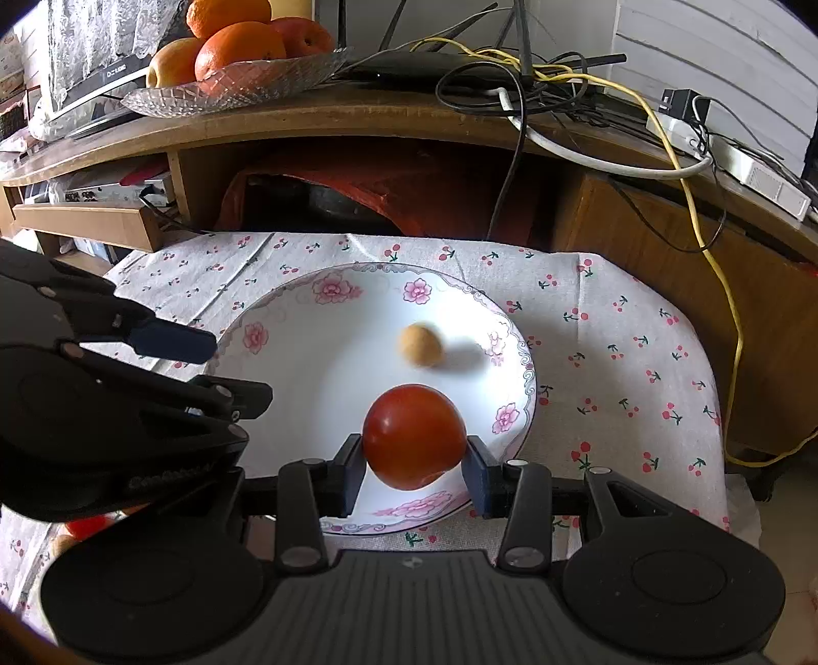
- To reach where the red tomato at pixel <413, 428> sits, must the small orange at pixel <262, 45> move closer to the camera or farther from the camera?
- Closer.
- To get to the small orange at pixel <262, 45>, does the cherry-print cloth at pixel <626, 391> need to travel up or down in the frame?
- Up.
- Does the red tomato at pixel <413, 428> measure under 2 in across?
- Yes.
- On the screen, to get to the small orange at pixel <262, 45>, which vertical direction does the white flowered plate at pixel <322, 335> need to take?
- Up.
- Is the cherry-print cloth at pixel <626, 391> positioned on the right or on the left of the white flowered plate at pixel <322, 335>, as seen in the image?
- Right.
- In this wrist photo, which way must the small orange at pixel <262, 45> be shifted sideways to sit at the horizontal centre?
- Right.
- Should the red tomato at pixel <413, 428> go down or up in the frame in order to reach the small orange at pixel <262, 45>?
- Up.
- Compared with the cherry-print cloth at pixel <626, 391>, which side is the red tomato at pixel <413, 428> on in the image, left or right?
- Left.
